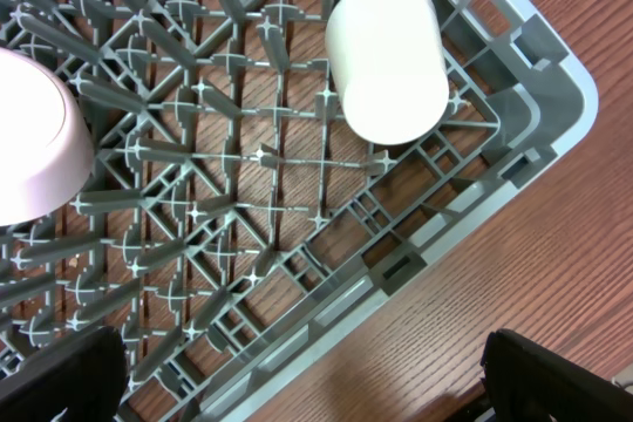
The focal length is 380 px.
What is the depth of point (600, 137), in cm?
31.1
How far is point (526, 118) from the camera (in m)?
0.255
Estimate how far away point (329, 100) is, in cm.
22.5
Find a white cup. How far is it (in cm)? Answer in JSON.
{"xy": [385, 50], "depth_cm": 20.0}
